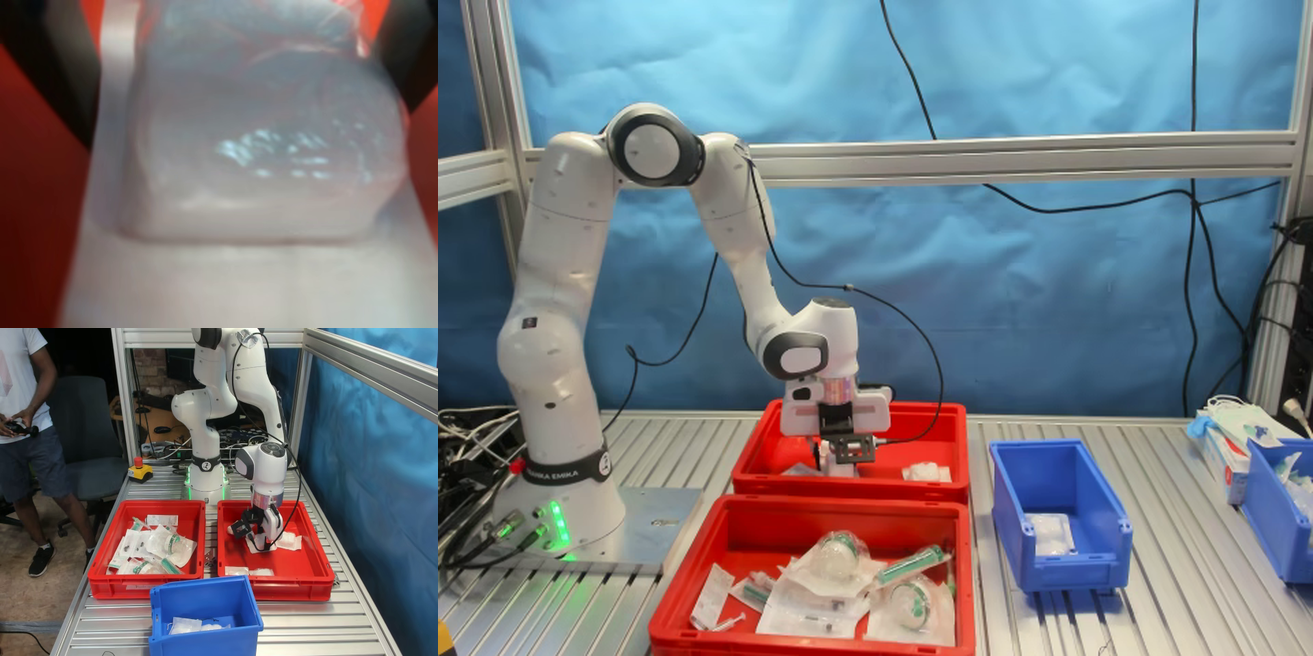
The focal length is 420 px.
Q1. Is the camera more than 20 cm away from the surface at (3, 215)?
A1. No

